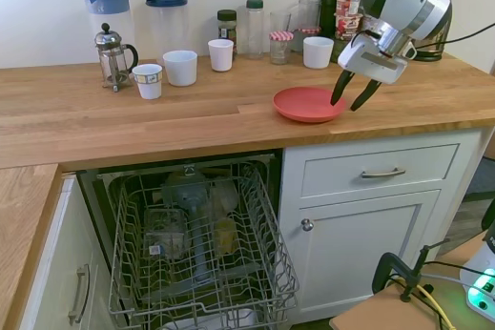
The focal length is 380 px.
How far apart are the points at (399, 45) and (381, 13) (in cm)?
12.6
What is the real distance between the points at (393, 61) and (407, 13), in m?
0.194
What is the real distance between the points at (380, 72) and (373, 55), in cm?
5.9
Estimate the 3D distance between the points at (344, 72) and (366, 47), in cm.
7.8
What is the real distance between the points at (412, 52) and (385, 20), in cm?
17.6
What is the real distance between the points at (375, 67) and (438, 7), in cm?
20.1
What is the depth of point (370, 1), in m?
0.744
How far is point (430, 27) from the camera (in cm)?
74.4
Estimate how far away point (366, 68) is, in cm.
90.2
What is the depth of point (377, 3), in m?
0.740
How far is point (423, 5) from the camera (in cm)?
72.6
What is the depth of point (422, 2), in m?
0.725
